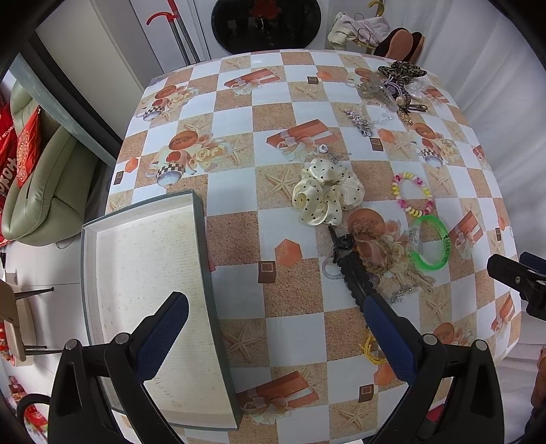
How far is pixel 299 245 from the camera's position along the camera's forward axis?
24.7 cm

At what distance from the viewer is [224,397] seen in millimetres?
198

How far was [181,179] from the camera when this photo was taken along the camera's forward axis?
10.92 inches

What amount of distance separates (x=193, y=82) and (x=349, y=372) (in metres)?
0.565

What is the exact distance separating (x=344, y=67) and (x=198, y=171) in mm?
374

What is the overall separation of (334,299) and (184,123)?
1.177ft

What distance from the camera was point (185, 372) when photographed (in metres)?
0.205

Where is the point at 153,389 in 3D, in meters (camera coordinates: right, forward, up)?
(-0.170, 0.195, -0.218)

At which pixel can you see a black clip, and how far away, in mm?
[351, 263], 231 mm

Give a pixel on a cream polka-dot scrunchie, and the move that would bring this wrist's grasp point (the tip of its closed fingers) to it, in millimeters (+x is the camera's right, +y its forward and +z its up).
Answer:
(327, 195), offset (58, 98, 77)

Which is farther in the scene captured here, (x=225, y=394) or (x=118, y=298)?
(x=118, y=298)

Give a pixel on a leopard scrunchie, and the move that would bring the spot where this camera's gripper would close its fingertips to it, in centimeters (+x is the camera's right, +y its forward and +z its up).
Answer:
(403, 73), offset (28.2, 16.8, 38.8)

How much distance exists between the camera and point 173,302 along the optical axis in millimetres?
96

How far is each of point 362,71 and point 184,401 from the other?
0.664 meters

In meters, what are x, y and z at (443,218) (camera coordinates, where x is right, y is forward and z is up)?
(0.257, 0.247, 0.024)

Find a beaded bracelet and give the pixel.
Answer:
(414,194)

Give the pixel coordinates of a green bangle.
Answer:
(430, 243)

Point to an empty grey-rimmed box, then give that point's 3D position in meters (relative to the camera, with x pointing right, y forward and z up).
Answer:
[201, 239], at (-0.085, 0.234, -0.007)

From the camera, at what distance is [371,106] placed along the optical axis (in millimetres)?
301

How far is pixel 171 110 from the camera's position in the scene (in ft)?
1.042

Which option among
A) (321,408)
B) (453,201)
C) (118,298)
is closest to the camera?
(321,408)

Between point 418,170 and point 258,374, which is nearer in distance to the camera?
point 258,374

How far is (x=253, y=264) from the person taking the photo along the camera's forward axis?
0.798 ft
